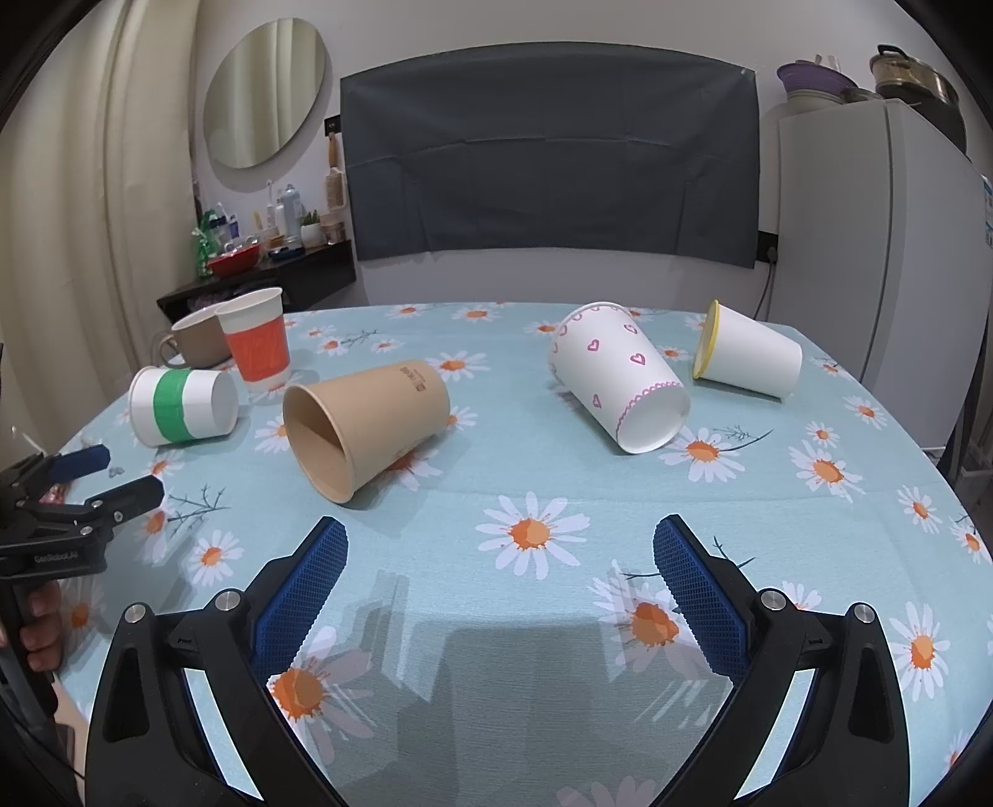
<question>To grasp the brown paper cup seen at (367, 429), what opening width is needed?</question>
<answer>57 millimeters.</answer>
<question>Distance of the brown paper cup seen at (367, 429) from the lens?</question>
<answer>186 millimeters.</answer>
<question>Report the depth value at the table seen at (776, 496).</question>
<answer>185 millimeters.</answer>
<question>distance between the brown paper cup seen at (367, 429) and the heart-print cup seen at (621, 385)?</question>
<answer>143 millimeters.</answer>
